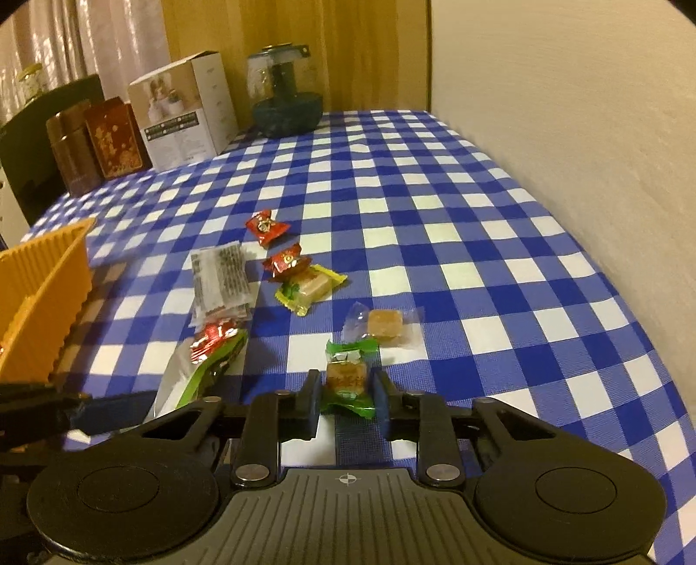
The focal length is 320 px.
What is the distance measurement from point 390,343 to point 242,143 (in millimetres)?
488

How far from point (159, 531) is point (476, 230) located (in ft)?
0.960

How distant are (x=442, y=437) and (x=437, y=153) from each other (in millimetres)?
419

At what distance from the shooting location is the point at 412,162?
0.381m

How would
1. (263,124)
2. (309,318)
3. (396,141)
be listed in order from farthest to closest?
1. (263,124)
2. (396,141)
3. (309,318)

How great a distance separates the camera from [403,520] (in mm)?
45

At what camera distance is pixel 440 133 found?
0.461m

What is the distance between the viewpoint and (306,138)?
48.2 centimetres

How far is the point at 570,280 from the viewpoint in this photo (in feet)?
0.705

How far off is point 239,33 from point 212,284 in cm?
54.5

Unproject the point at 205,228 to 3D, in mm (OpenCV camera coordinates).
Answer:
(-148, -76, 313)

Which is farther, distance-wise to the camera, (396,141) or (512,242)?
(396,141)

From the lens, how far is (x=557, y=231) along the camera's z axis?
25.7 centimetres

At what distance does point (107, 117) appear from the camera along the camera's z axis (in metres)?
0.410

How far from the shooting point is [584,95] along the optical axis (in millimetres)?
185

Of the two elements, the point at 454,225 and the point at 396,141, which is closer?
the point at 454,225

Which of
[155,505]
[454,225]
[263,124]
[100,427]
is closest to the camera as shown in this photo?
[155,505]

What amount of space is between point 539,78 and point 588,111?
0.276 feet

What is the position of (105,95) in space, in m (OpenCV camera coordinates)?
(-1.178, -1.006, 1.015)

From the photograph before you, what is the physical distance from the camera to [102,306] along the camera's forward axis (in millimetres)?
243

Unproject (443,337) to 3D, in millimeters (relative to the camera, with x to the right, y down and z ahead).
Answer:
(59, 22, 192)

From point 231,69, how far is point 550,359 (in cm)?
66.8

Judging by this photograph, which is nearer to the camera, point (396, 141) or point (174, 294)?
point (174, 294)
